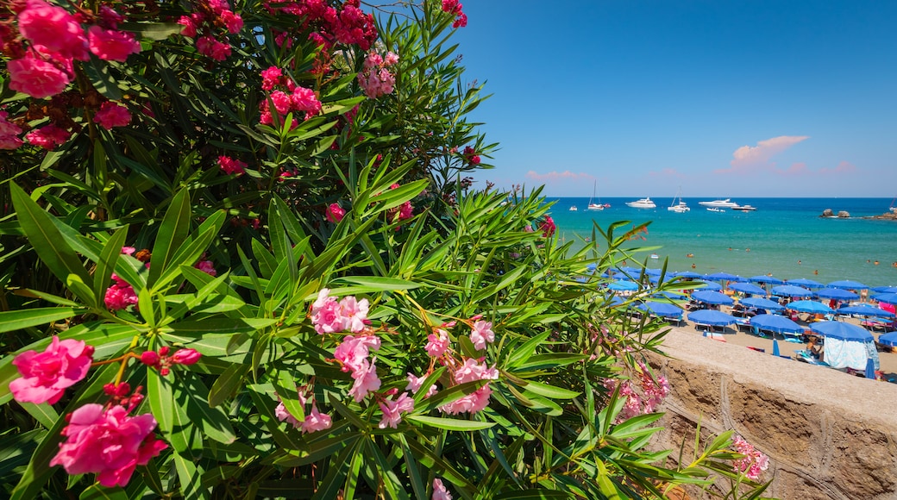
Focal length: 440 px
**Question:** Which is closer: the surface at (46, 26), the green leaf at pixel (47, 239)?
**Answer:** The green leaf at pixel (47, 239)

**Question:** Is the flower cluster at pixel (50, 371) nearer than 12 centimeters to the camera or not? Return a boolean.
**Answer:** False

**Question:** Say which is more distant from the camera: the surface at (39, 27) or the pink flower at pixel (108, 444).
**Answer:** The surface at (39, 27)

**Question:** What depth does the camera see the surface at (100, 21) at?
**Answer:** Around 43.4 centimeters

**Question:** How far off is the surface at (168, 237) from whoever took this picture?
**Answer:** Around 34.6 centimeters

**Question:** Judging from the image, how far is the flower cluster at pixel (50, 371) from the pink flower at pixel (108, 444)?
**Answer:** Around 5.7 centimeters

